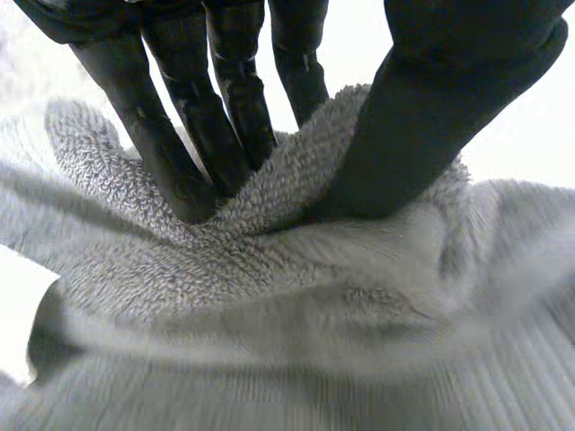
Query: Kindly provide the distance between the spot at (53, 59) and the spot at (16, 71). (Unit: millimetres) Format: JSON
Result: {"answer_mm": 63}
Query: Tell me the distance from the viewpoint to the spot at (16, 27). (Unit: millimetres) Format: JSON
Result: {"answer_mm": 580}
Query: Find the depth of the spot at (27, 27). (Unit: millimetres) Format: JSON
Result: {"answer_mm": 590}
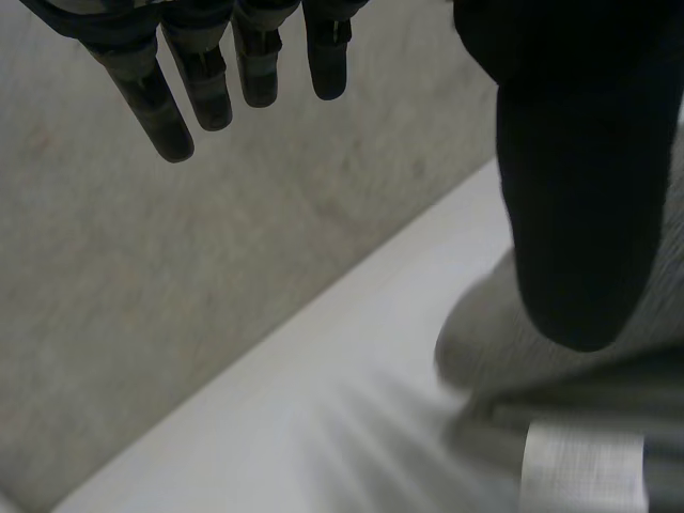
Query: Kindly provide the distance between the spot at (290, 109) and the spot at (400, 297). (Unit: millimetres) Format: JSON
Result: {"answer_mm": 362}
Query: Tell me the distance from the viewpoint to the spot at (27, 368). (Unit: millimetres) Format: JSON
Result: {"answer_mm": 557}
Query: Find the depth of the spot at (290, 109). (Unit: millimetres) Format: JSON
Result: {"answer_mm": 663}
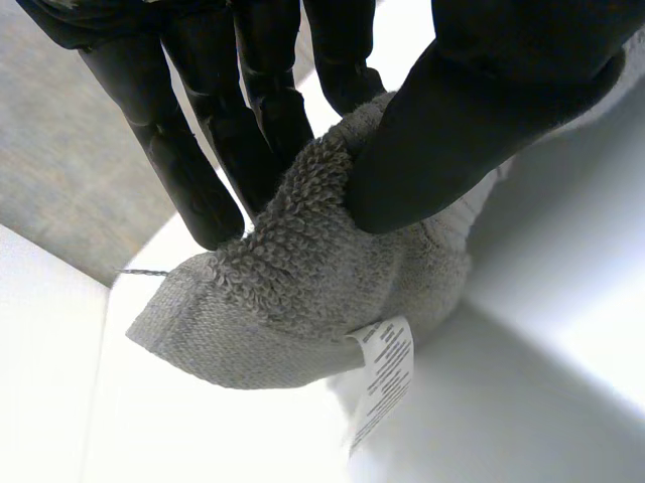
Query: Kindly provide the distance between the spot at (47, 308) and the spot at (79, 443). (Unit: millimetres) Format: JSON
Result: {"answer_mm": 215}
Query: Tell me the distance from the viewpoint to the spot at (126, 457). (Unit: millimetres) Format: JSON
Result: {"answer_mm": 365}
Query: Find the depth of the spot at (570, 387). (Unit: millimetres) Format: JSON
Result: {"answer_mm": 184}
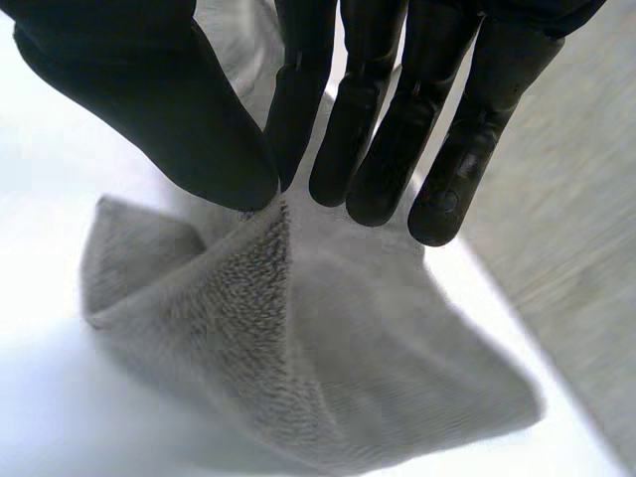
Query: Kindly provide the distance between the spot at (563, 195) and the spot at (556, 294). (Unit: millimetres) Format: JSON
Result: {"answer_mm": 151}
Query: Tell me the distance from the viewpoint to the spot at (519, 235). (Unit: millimetres) Format: JSON
Result: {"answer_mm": 625}
Query: Find the depth of the spot at (508, 204). (Unit: millimetres) Format: JSON
Result: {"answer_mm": 647}
